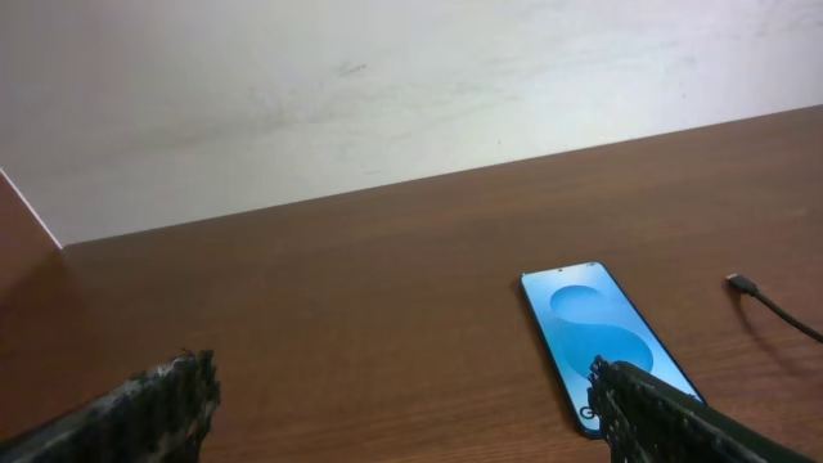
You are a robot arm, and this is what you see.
Query: Would moving the gripper 16 inches in its pointing direction leave it still before the phone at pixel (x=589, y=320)? Yes or no?
Result: No.
Query: sideways offset the phone vs gripper
Result: 5.3 inches right.
